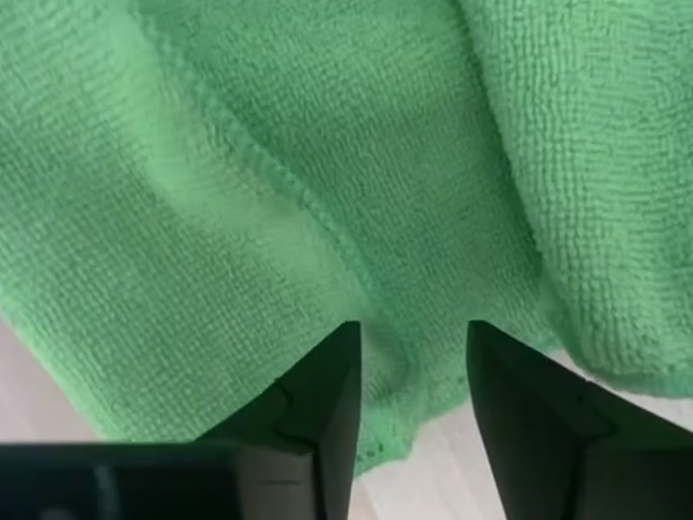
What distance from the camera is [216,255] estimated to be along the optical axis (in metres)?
0.12

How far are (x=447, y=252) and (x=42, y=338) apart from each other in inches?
3.82

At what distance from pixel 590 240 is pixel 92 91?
104 millimetres

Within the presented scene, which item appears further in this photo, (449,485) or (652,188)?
(449,485)

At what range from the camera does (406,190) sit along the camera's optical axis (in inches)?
4.59

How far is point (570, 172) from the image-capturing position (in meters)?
0.09

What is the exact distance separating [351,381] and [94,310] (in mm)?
66

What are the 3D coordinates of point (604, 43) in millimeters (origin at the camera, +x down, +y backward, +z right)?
(-42, -90, 50)

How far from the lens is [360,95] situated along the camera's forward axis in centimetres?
11.1

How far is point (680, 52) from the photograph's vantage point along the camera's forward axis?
0.09m

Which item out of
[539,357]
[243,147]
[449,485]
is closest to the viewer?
[539,357]

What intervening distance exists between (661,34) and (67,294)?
5.37 inches

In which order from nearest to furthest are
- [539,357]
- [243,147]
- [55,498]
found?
[55,498] → [539,357] → [243,147]

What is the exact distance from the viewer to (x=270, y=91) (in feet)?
0.36

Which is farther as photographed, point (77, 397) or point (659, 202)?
point (77, 397)

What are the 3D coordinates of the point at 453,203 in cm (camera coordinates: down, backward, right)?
(-1.4, -11.7, 2.7)

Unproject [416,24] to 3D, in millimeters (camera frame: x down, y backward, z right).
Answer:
(-54, -110, 16)

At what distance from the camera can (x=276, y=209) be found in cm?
11.3

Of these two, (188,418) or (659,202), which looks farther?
(188,418)

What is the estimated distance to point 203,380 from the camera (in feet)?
0.39

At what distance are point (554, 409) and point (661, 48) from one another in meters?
0.07

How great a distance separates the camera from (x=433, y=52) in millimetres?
110

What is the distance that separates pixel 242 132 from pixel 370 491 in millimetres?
97
